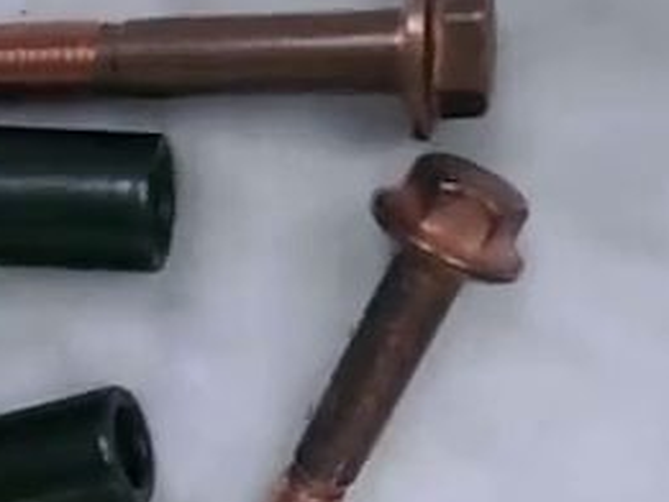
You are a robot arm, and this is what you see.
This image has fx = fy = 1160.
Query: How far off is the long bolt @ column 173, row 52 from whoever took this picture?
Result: 137 millimetres
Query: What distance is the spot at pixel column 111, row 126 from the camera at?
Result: 151 millimetres
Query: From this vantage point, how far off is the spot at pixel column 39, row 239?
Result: 142 millimetres
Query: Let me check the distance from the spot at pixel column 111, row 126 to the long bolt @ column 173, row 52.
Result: 19 millimetres
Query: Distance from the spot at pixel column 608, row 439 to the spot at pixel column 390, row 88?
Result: 61 millimetres
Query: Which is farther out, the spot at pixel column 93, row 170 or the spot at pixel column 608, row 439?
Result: the spot at pixel column 608, row 439
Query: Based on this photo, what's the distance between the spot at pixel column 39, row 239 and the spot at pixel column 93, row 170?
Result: 12 millimetres
